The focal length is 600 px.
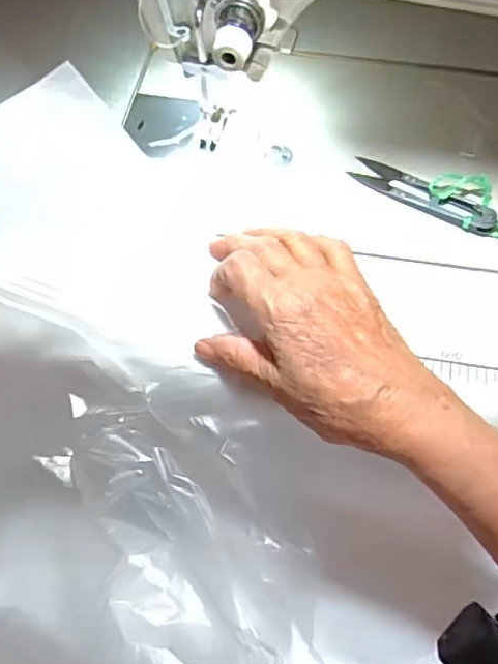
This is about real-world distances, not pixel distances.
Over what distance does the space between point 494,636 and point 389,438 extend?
105 millimetres

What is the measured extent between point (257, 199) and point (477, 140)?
15.7 centimetres

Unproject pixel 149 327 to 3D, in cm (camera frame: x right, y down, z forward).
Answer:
(-6.8, -0.3, 41.7)

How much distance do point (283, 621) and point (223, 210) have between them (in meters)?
0.261

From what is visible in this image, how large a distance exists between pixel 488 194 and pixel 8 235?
0.314 m

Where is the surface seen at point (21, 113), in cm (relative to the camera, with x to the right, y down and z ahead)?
(-14.5, -13.9, 39.3)

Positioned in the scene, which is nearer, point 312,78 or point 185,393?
point 185,393

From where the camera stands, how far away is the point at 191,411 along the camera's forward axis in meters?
0.349

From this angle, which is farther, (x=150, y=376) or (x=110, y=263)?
(x=110, y=263)

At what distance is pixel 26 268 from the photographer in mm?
409

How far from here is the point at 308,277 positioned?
0.320 meters

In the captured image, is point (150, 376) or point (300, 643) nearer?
point (300, 643)

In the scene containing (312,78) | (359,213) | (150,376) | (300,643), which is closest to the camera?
(300,643)

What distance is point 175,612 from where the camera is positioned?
289 millimetres

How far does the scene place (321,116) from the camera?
436 millimetres

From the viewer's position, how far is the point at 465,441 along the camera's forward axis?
0.280 meters

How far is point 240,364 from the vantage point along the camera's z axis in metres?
0.327

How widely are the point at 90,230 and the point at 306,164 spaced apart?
0.155m

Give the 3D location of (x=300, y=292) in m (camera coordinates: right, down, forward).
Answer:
(0.027, -0.020, 0.309)

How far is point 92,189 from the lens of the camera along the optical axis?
1.357 feet

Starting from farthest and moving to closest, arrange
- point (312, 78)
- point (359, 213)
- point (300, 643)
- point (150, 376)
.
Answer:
point (312, 78) > point (359, 213) > point (150, 376) > point (300, 643)

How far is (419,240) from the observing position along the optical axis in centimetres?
38.4

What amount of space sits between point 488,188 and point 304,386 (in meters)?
0.193
